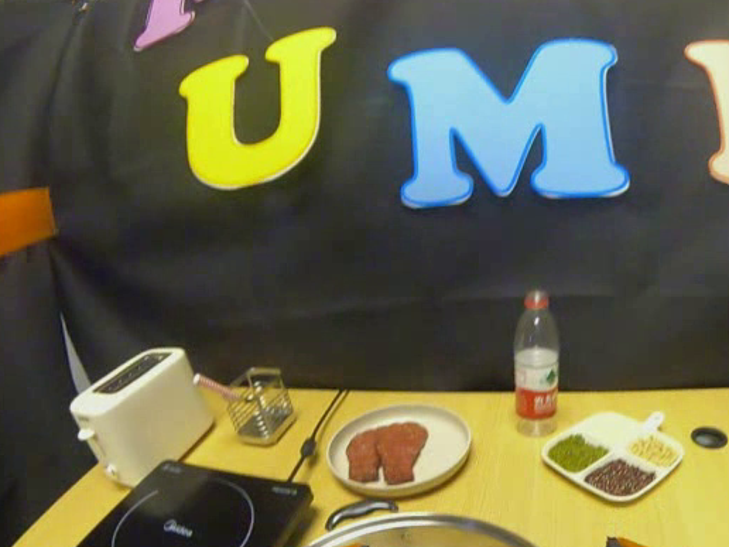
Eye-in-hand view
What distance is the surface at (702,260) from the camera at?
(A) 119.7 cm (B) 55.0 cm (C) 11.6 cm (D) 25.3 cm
(B) 55.0 cm
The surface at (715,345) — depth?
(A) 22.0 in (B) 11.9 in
(A) 22.0 in
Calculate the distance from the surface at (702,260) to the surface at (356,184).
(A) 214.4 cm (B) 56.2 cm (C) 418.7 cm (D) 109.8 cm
(B) 56.2 cm
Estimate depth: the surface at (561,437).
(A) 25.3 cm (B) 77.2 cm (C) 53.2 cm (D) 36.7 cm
(C) 53.2 cm
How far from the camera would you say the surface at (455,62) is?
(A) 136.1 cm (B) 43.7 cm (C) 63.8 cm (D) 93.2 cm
(C) 63.8 cm
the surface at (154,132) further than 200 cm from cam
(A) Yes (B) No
(B) No
